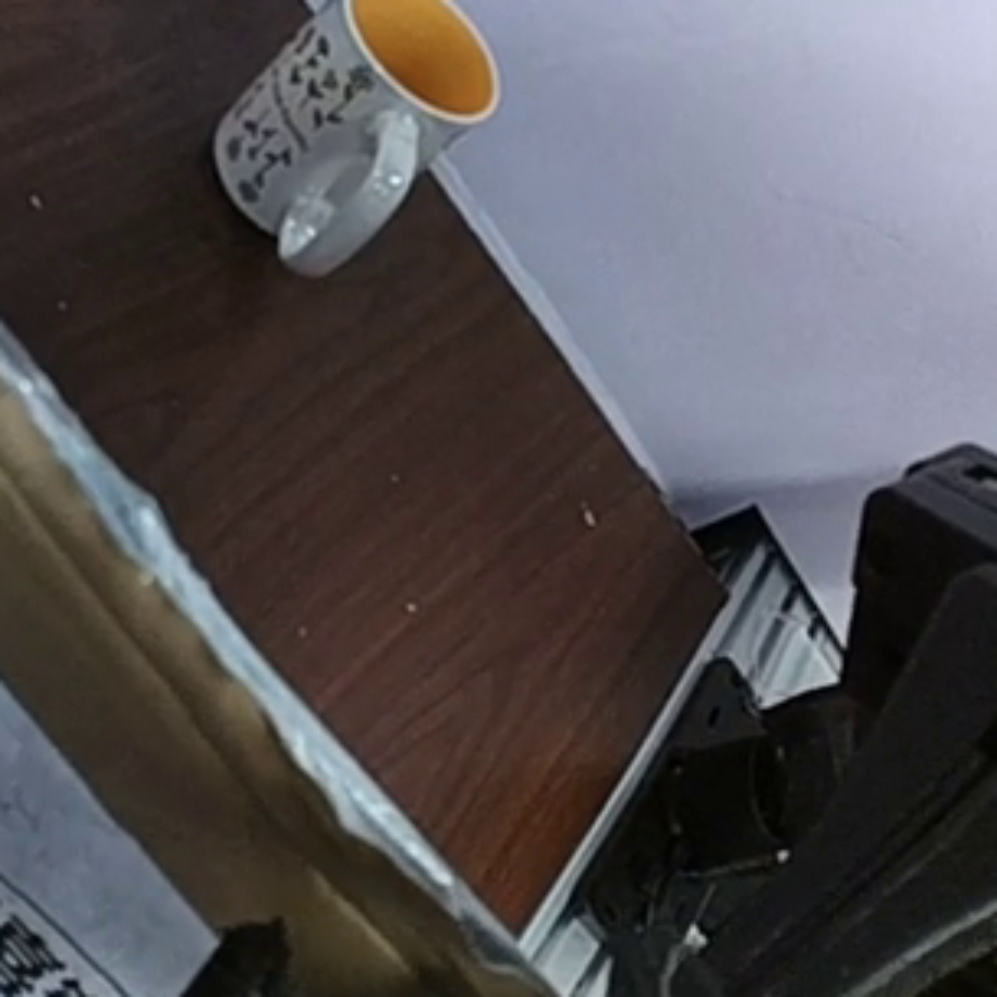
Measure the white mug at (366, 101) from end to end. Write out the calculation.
Actual span: about 13.8 cm
Opposite edges: (253, 218), (456, 9)
Apparent span = sqrt((456 - 253)^2 + (218 - 9)^2) = 291 px
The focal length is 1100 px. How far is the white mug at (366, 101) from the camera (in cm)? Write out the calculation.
Depth = focal length * actual span / apparent span = 1100 * 13.8 / 291 = 52.2 cm
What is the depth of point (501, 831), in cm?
47.6
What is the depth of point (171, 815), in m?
0.101
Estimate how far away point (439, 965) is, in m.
0.101
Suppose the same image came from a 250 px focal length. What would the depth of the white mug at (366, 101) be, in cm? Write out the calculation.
Depth = focal length * actual span / apparent span = 250 * 13.8 / 291 = 11.9 cm
